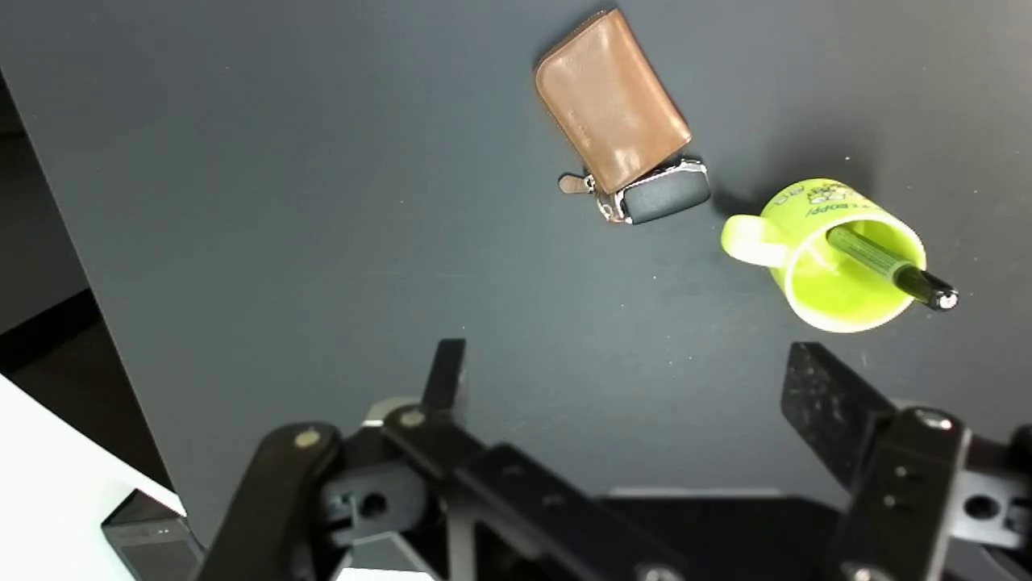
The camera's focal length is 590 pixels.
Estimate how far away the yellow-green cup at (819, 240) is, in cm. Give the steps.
Physical span ≈ 12.1 cm
Endpoints: (772, 199), (900, 312)
Span in the image = √((900 − 772)² + (312 − 199)²) = 171 px
Depth = focal length × physical span ÷ span in the image = 590 × 12.1 ÷ 171 = 41.7 cm
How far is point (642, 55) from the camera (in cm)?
43.2
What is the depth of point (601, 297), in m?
0.53
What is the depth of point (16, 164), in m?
0.99
